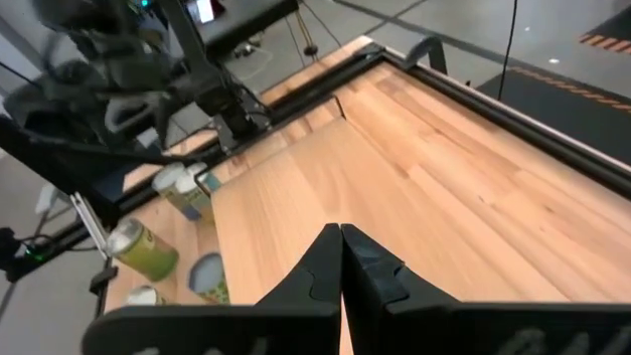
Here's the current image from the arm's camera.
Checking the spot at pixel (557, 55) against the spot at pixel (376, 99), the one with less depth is the spot at pixel (376, 99).
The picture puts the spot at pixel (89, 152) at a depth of 0.644 metres.
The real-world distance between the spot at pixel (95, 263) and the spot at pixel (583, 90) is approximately 2.967 metres.
